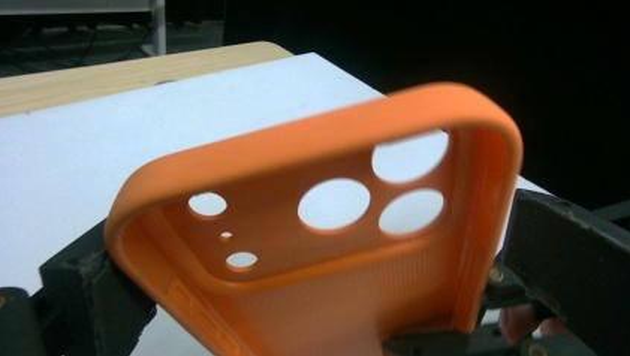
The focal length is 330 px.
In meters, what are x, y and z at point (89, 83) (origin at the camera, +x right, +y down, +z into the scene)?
(-0.252, -0.106, 0.361)

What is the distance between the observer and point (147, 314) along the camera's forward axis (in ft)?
0.238

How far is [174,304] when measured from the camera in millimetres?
72

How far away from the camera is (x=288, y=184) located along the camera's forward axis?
0.062 metres

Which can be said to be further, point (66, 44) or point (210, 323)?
point (66, 44)

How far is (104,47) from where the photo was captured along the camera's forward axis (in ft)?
5.444

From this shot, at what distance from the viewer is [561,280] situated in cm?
7.0

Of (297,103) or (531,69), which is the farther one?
(531,69)

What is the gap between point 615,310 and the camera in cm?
6.0

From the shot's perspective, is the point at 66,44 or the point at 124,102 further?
the point at 66,44

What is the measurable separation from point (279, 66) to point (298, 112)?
0.377 feet

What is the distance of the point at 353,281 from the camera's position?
0.084 metres

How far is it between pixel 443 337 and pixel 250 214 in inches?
3.28

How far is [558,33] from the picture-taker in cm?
62.6

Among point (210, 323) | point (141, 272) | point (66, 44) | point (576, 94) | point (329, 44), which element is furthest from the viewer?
point (66, 44)

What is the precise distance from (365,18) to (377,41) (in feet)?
0.283

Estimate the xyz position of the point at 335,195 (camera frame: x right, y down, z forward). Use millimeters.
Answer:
(20, 16, 305)

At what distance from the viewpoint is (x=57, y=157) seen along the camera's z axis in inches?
9.85

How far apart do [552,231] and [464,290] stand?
1.51 inches

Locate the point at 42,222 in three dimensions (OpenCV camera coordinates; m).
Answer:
(-0.177, 0.029, 0.210)

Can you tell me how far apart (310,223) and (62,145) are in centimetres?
21.0

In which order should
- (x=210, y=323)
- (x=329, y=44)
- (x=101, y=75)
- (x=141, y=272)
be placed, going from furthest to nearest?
(x=329, y=44)
(x=101, y=75)
(x=210, y=323)
(x=141, y=272)
